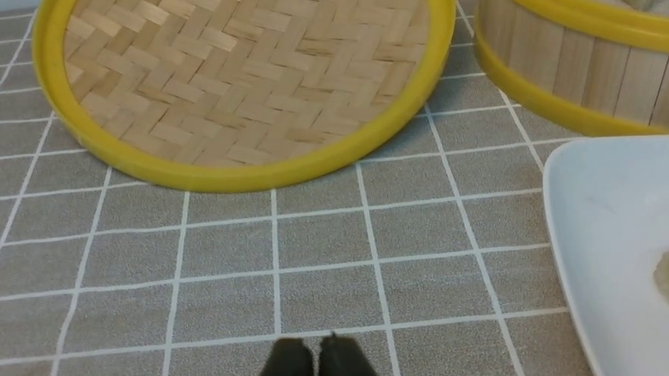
Prompt: Less than 30 inches from the camera: is that where pixel (484, 228) is? Reply YES or NO.
Response: YES

Prompt: What's the range from the camera to pixel (177, 199)? Round it.
Response: ~14 inches

Prompt: What's the distance from my viewpoint to pixel (491, 198)? Round it.
Response: ~14 inches

Prompt: Is pixel (654, 325) less than 6 inches out from the lens? Reply YES or NO.
Response: NO

Prompt: i need the depth for pixel (183, 163)
Round it.
Response: ~15 inches

